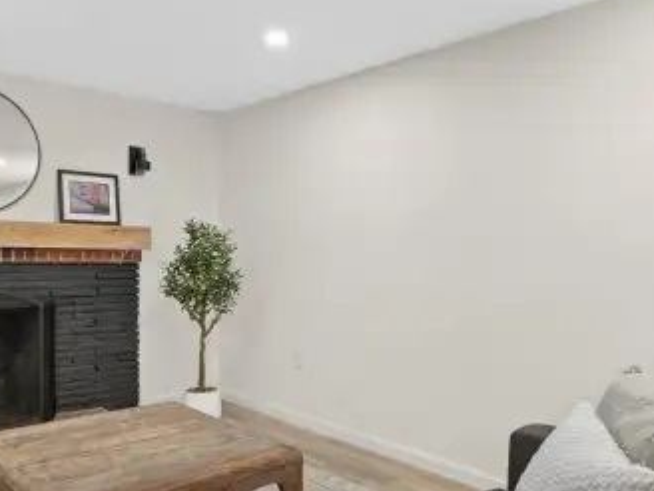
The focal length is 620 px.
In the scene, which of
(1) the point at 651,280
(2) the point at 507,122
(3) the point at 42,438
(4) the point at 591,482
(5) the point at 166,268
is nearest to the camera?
(4) the point at 591,482

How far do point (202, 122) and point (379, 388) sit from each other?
254 centimetres

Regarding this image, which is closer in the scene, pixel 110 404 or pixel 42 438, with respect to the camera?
pixel 42 438

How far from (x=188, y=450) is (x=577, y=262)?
187 cm

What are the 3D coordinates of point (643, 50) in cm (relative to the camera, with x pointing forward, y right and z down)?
(263, 130, -80)

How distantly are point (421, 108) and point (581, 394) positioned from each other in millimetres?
1683

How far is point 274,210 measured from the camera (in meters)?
4.45

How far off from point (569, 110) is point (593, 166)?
0.29 metres

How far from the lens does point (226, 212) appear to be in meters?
4.90

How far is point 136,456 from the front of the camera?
1951 millimetres

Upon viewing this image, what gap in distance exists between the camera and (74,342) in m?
4.10

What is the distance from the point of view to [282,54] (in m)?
3.48

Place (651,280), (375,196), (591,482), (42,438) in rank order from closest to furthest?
(591,482) < (42,438) < (651,280) < (375,196)

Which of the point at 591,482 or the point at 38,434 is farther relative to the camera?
the point at 38,434

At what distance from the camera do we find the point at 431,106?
11.3 feet

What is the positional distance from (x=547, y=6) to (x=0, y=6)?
2467 mm

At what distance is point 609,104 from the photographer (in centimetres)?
275

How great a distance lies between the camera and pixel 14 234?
3.67 meters

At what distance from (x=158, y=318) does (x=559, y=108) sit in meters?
3.09

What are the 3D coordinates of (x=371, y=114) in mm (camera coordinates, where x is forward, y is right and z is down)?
(3769, 266, -786)

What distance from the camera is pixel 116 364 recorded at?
432 cm

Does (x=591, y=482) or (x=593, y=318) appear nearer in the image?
(x=591, y=482)

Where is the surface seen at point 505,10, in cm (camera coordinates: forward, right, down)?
(288, 81, -107)
